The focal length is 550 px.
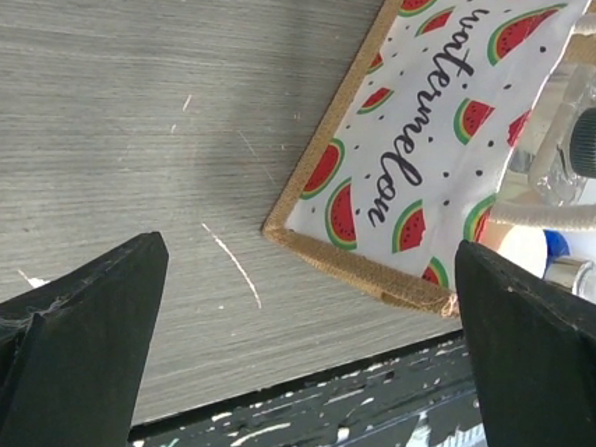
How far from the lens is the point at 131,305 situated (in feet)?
0.413

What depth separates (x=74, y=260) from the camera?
1.002ft

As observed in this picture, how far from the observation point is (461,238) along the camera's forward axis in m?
0.262

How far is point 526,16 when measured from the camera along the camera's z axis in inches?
11.61

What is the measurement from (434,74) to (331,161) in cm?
8.6

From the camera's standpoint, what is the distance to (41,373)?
0.281 ft

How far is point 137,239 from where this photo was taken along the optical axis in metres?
0.138

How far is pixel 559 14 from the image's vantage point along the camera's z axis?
276 millimetres

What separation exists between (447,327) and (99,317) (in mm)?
450

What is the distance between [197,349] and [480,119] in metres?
0.226

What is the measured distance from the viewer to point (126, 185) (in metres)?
0.311

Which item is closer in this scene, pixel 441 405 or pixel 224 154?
pixel 224 154

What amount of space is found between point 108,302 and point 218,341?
10.52 inches

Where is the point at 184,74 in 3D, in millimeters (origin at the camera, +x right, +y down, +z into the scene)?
(-66, -86, 314)

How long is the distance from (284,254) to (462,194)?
152 mm

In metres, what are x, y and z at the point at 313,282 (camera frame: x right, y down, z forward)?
(0.011, 0.043, 0.406)

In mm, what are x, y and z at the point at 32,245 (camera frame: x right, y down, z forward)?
(-138, 11, 291)

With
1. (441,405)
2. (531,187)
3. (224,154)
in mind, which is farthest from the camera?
(441,405)

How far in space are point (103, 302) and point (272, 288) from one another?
0.280 m

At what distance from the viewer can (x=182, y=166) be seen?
0.327 meters

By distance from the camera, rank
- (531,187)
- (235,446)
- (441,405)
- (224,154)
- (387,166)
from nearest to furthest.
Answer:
(531,187), (387,166), (224,154), (235,446), (441,405)

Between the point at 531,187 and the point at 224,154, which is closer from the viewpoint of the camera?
the point at 531,187

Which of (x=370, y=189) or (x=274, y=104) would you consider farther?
(x=274, y=104)
